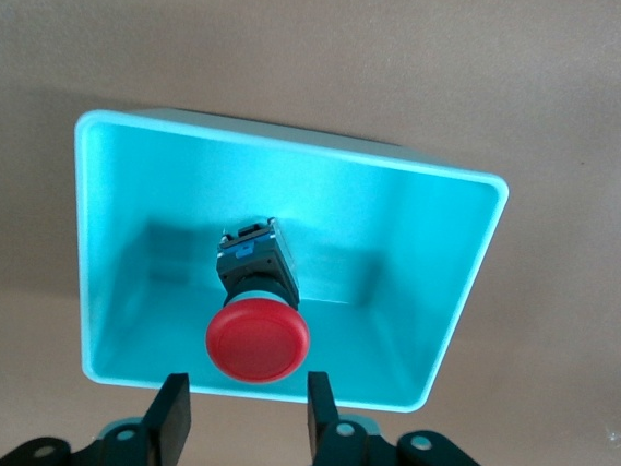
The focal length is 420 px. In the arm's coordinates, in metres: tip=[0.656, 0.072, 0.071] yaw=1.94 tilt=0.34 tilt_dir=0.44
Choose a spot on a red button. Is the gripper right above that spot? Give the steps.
Red button: at (258, 339)
Where the gripper would land: (248, 390)
Error right in the picture ≈ 0.004 m
Error up in the picture ≈ 0.025 m
Picture right, in the arm's axes = (cos(yaw), sin(yaw)) = (cos(1.94), sin(1.94)) = (-0.361, 0.933)
Picture up, in the arm's axes = (-sin(yaw), cos(yaw)) = (-0.933, -0.361)
Move = error right · picture right + error up · picture up = 0.004 · (-0.361, 0.933) + 0.025 · (-0.933, -0.361) = (-0.025, -0.005) m
Goal = tip + move = (0.656, 0.072) + (-0.025, -0.005) = (0.631, 0.067) m
Distance to move = √((-0.025)² + (-0.005)²) = 0.025 m
Lined up (within 0.02 m)? 0.025 ≥ 0.02, so no
